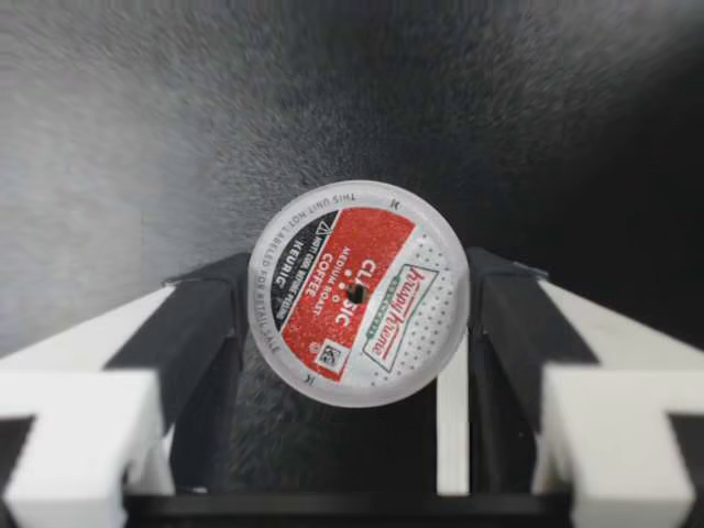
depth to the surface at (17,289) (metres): 0.21
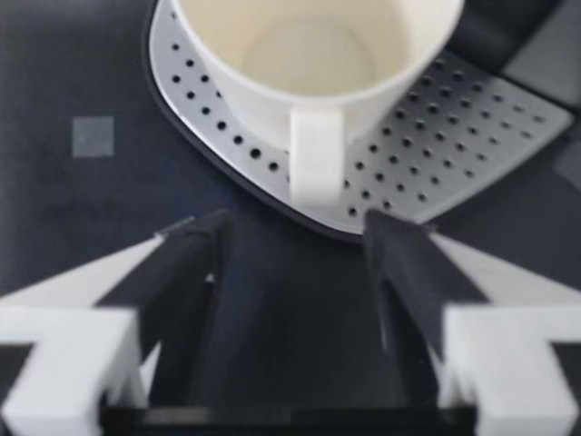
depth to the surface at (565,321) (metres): 0.07
